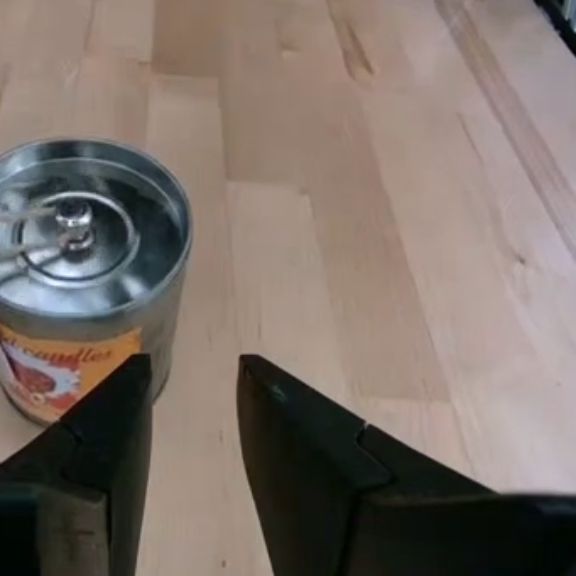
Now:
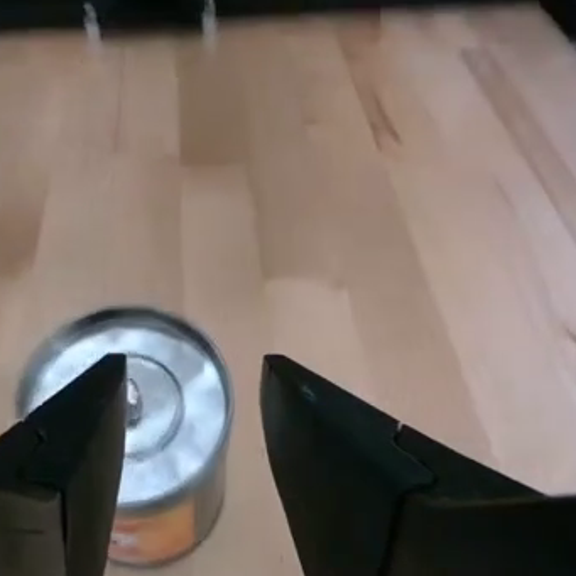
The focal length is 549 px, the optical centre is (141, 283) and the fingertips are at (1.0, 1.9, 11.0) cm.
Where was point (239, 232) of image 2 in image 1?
[205, 136]
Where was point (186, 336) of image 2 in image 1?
[147, 175]
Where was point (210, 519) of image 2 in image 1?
[160, 380]
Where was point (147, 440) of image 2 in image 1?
[94, 264]
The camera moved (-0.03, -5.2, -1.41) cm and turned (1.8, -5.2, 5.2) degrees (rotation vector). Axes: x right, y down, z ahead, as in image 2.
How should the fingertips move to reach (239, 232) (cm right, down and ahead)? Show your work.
Match in image 1: (205, 136)
Lens distortion: small
Without the rotation = (205, 136) rotated by (-1.8, 5.2, -5.2) degrees = (242, 145)
Disparity in y = 145 - 232 = -87 px
Pixels from centre = 145 - 283 = -138 px
Depth = (focal length * move down - pixels from centre * move ahead) / disparity = (549 * (-5.2) - (-138) * (-1.41)) / (-87) = (-2854.8 - 194.58) / (-87) = -3049.38 / (-87) = 35.1 cm
Right of the camera = (x - centre x) * depth / focal length = (239 - 141) * 35.1 / 549 = 6.3 cm
Down from the camera = (y - centre y) * depth / focal length = (232 - 283) * 35.1 / 549 = -3.3 cm
Offset = (right, down, depth) - fingertips = (6.3, -3.3, 35.1) - (1.0, 1.9, 11.0) = (5.3, -5.2, 24.1) cm
Between the fingers? no
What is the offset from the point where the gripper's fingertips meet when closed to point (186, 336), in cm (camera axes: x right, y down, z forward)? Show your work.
Match in image 1: (147, 175)
Lens distortion: small
Without the rotation = (147, 175) rotated by (-1.8, 5.2, -5.2) degrees = (188, 190)
Disparity in y = 190 - 336 = -146 px
Pixels from centre = 190 - 283 = -93 px
Depth = (focal length * move down - pixels from centre * move ahead) / disparity = (549 * (-5.2) - (-93) * (-1.41)) / (-146) = (-2854.8 - 131.13) / (-146) = -2985.93 / (-146) = 20.5 cm
Right of the camera = (x - centre x) * depth / focal length = (186 - 141) * 20.5 / 549 = 1.7 cm
Down from the camera = (y - centre y) * depth / focal length = (336 - 283) * 20.5 / 549 = 2.0 cm
Offset = (right, down, depth) - fingertips = (1.7, 2.0, 20.5) - (1.0, 1.9, 11.0) = (0.7, 0.1, 9.5) cm
Between the fingers? no
